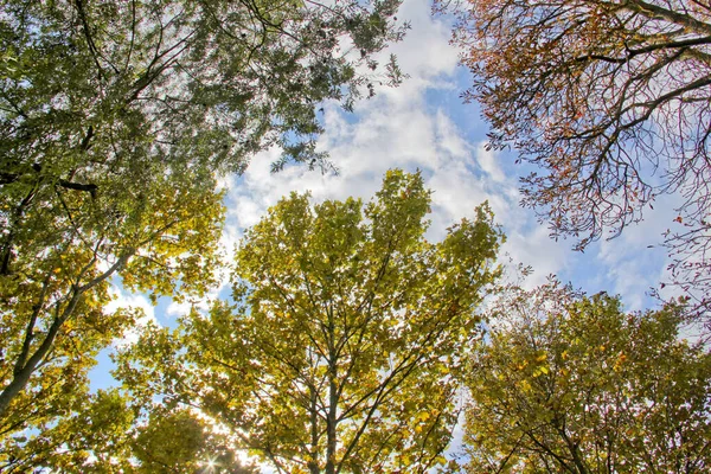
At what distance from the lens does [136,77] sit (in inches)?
265

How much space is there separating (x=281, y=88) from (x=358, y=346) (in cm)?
413

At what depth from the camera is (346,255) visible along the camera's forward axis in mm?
5520

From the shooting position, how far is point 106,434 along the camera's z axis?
7.98 meters

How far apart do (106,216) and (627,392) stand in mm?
9469

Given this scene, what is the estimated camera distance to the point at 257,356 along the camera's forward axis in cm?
534

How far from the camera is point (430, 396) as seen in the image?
4754 millimetres

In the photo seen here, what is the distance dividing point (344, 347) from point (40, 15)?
648 centimetres

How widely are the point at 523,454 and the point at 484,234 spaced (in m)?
5.50

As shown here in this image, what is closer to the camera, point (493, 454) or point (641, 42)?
point (641, 42)

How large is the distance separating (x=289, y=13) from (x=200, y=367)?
5.77 m

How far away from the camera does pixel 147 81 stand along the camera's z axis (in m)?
6.49

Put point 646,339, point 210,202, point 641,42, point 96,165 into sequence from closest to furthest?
point 641,42
point 96,165
point 646,339
point 210,202

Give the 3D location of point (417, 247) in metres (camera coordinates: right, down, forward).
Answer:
(1.01, 0.16, 6.01)

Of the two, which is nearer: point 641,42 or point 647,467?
point 641,42

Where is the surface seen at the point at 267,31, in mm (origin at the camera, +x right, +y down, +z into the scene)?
(-1354, -3154, 5703)

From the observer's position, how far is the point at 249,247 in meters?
6.52

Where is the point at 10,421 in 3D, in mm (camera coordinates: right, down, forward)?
(-7673, 4093, 8258)

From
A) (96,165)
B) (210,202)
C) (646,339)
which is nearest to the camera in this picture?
(96,165)

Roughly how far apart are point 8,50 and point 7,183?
5.26 ft

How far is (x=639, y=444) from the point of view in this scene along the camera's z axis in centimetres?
648

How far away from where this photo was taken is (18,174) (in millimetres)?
4098
